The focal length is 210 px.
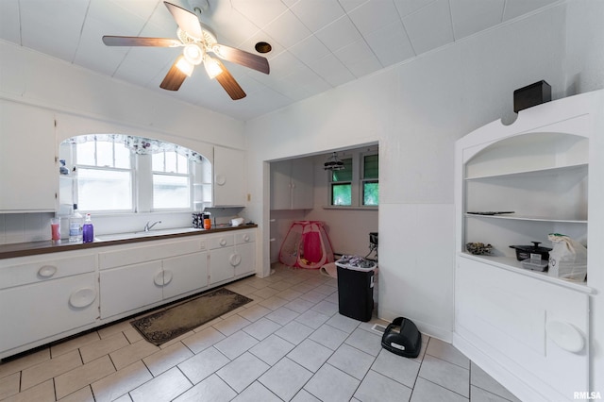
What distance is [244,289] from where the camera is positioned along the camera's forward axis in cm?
320

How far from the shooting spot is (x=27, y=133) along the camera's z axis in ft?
6.53

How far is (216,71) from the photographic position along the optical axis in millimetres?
1749

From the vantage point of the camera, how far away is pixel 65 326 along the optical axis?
77.3 inches

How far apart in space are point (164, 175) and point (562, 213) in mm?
4397

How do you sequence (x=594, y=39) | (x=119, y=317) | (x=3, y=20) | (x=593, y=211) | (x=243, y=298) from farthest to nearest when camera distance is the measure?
(x=243, y=298) > (x=119, y=317) > (x=3, y=20) > (x=594, y=39) > (x=593, y=211)

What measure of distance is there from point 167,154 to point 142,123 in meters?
0.68

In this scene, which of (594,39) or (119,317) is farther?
(119,317)

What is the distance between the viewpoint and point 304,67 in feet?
7.57

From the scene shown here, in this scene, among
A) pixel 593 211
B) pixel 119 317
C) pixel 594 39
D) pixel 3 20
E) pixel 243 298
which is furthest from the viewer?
pixel 243 298

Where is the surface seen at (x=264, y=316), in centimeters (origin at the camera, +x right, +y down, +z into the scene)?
(-43, 133, 246)

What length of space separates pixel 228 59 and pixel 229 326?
2514 mm

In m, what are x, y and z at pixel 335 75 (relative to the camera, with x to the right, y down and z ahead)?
(0.39, -1.45, 2.48)

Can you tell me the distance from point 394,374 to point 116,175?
382 cm

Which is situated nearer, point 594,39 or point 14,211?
point 594,39

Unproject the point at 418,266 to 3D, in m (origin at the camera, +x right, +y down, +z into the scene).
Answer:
(1.19, 0.67, 2.18)

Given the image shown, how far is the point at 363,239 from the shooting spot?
4.55 meters

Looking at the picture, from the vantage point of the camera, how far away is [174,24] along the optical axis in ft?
5.70

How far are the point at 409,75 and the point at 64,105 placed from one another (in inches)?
141

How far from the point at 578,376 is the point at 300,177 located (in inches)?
168

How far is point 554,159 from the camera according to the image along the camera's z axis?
60.4 inches

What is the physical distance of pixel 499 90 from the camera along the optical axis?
5.84 ft

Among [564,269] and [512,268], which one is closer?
[564,269]
